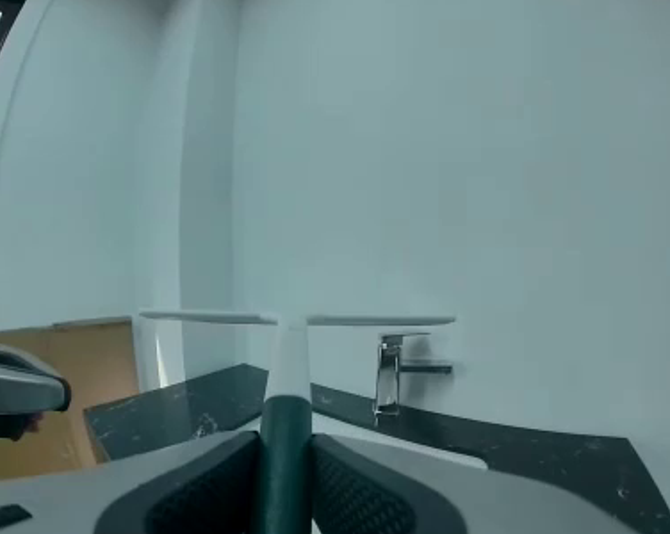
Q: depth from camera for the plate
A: This image doesn't seem to have a plate in it.
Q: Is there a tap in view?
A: Yes.
